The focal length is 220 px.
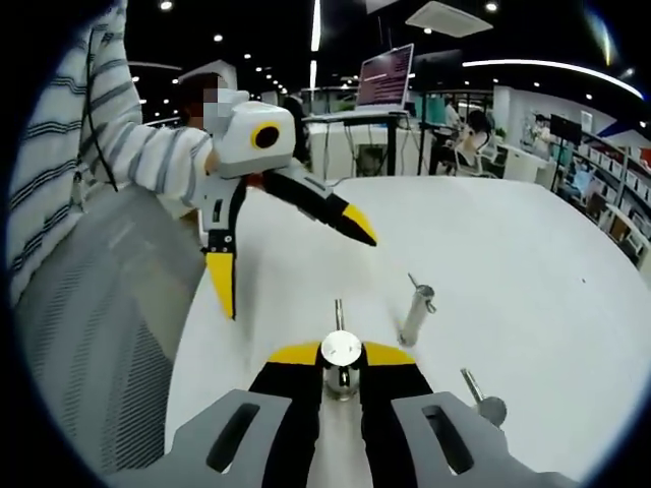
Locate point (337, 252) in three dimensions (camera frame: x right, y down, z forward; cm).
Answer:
(0.2, 0.5, 27.6)

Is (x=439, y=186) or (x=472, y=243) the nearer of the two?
(x=472, y=243)

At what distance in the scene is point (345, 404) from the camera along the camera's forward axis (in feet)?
0.413

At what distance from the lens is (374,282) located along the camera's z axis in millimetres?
229

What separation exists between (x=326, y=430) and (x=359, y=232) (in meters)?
0.178

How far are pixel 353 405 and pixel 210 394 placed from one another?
0.115m

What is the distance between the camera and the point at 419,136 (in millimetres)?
1686

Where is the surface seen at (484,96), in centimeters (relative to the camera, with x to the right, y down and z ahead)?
(365.9, -375.1, 331.2)

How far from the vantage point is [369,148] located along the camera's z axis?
2.045 meters

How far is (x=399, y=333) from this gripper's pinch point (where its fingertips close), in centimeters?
7.3

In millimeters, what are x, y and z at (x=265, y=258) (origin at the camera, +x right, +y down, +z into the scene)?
(-91, 13, 271)

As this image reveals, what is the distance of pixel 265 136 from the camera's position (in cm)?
15.6

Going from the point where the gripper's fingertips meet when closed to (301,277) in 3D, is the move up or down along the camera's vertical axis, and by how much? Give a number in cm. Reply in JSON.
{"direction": "up", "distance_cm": 2.9}

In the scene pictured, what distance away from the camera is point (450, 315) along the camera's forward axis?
184mm

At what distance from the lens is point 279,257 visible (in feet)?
0.889

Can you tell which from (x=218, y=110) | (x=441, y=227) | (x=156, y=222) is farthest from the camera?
(x=441, y=227)

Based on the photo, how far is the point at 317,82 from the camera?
4.078 m

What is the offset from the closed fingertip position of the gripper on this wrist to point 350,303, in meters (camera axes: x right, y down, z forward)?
(0.010, -0.008, 0.081)

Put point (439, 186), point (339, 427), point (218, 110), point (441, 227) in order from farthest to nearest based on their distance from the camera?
point (439, 186), point (441, 227), point (218, 110), point (339, 427)

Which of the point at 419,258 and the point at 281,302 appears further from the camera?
the point at 419,258

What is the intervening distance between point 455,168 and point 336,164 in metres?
1.398

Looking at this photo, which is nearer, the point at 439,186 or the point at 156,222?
the point at 156,222

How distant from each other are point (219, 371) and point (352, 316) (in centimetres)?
13.3

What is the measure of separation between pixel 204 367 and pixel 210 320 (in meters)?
0.055

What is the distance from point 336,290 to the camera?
222 millimetres

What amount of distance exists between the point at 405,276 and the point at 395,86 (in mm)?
588

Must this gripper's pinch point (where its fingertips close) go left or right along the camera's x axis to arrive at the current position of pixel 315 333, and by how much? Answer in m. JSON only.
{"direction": "left", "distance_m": 0.022}
